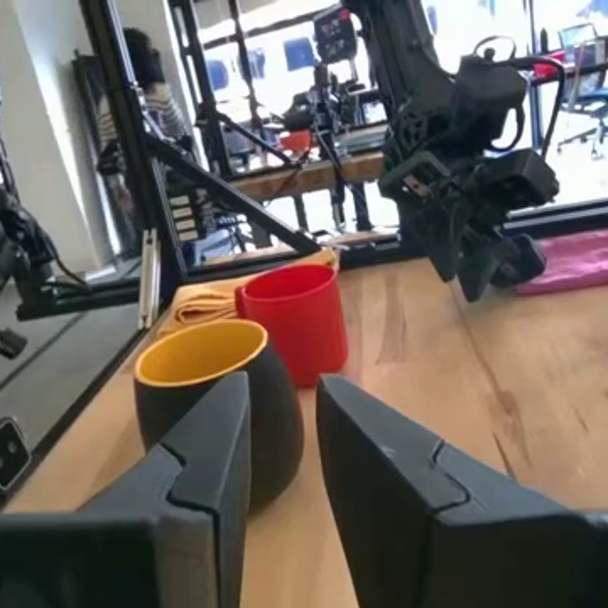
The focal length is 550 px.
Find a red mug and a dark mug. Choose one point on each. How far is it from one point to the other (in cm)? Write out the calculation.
Red mug: pixel (289, 301), depth: about 44.7 cm
Dark mug: pixel (222, 347), depth: about 37.7 cm
Difference in the image plane: about 6.1 cm
Depth difference = 44.7 - 37.7 = 7.0 cm
Total distance = sqrt(difference in the image plane^2 + depth difference^2) = sqrt(6.1^2 + 7.0^2) = 9.3 cm
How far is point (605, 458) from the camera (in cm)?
32.7
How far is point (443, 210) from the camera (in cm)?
51.1
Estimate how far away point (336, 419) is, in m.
0.092
